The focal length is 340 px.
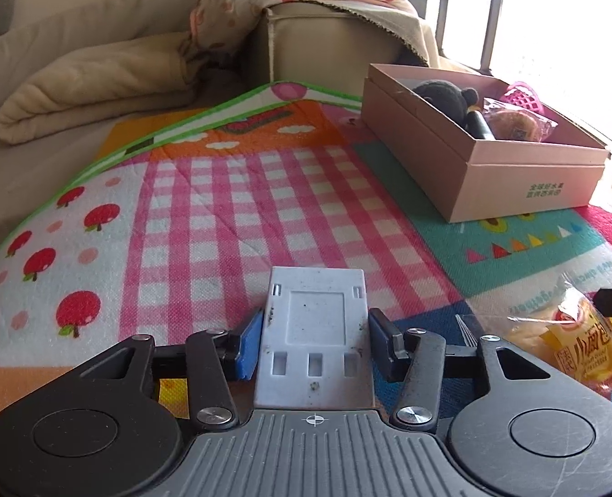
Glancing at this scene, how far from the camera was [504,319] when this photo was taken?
0.563 ft

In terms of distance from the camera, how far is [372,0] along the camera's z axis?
448 millimetres

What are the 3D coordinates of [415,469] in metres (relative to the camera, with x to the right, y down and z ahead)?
(0.018, 0.037, 0.046)

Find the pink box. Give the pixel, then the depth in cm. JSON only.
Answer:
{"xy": [518, 181], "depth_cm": 21.7}

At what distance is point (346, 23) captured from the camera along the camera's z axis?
376mm

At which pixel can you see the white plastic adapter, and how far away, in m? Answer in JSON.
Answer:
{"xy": [314, 334], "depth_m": 0.129}

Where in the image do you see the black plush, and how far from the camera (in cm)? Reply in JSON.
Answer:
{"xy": [445, 94], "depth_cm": 26.5}

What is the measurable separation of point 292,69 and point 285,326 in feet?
1.26

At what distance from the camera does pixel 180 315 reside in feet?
0.55

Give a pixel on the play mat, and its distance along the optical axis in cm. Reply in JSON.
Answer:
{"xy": [239, 208], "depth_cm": 23.8}

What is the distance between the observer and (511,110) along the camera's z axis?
0.876ft

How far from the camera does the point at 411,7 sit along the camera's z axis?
45.6 cm

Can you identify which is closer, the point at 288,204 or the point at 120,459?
the point at 120,459

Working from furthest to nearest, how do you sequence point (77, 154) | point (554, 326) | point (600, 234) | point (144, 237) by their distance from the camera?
point (77, 154), point (600, 234), point (144, 237), point (554, 326)

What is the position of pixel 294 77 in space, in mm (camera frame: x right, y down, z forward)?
(-16, -228, 415)

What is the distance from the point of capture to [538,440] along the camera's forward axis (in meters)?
0.04

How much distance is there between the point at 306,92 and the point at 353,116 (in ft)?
0.28

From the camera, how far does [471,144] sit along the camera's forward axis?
193mm

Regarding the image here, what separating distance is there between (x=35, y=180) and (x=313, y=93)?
18.15 inches

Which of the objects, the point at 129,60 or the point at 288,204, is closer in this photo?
the point at 288,204

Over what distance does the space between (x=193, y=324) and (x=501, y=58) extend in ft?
9.59
